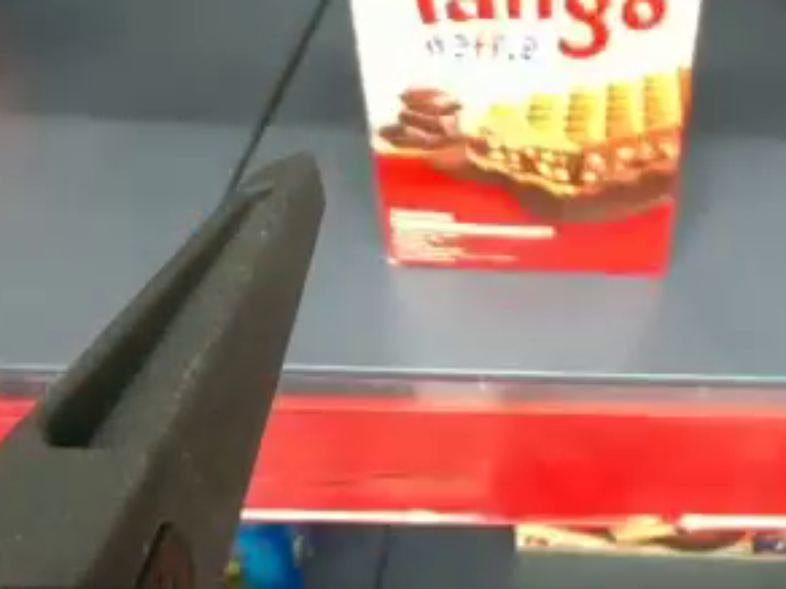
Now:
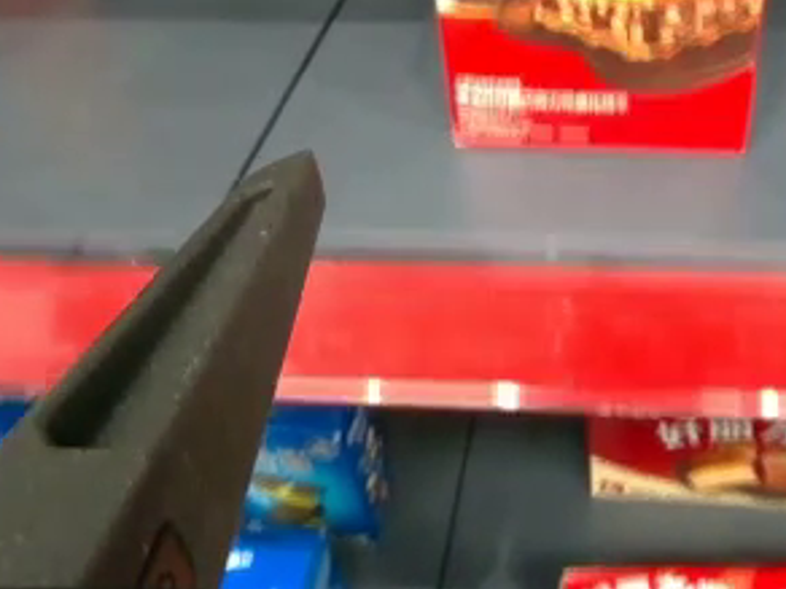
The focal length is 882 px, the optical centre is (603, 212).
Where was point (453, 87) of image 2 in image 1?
[388, 213]
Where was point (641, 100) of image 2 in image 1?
[566, 230]
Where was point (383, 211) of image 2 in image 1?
[320, 339]
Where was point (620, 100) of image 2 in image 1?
[546, 229]
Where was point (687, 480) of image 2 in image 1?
[610, 535]
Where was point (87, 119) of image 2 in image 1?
[21, 236]
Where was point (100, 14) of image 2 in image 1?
[30, 114]
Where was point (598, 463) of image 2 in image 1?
[523, 519]
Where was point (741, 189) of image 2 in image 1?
[658, 313]
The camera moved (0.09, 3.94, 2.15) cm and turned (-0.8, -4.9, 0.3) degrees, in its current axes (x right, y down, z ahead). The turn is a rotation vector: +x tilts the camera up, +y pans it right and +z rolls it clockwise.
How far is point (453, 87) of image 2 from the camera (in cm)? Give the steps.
Match in image 1: (388, 213)
Lens distortion: small
Corrected for the turn = (388, 213) rotated by (0.8, 4.9, -0.3) degrees = (466, 202)
Shift in y = 202 - 87 = 115 px
Pixels from centre = 202 - 212 = -10 px
Depth = (focal length × move down - pixels from centre × move ahead) / shift = (882 × 3.94 - (-10) × 2.15) / 115 = (3475.08 - (-21.5)) / 115 = 3496.58 / 115 = 30.4 cm
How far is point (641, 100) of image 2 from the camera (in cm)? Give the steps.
Match in image 1: (566, 230)
Lens distortion: small
Corrected for the turn = (566, 230) rotated by (0.8, 4.9, -0.3) degrees = (642, 218)
Shift in y = 218 - 100 = 118 px
Pixels from centre = 218 - 212 = 6 px
Depth = (focal length × move down - pixels from centre × move ahead) / shift = (882 × 3.94 - 6 × 2.15) / 118 = (3475.08 - 12.9) / 118 = 3462.18 / 118 = 29.3 cm
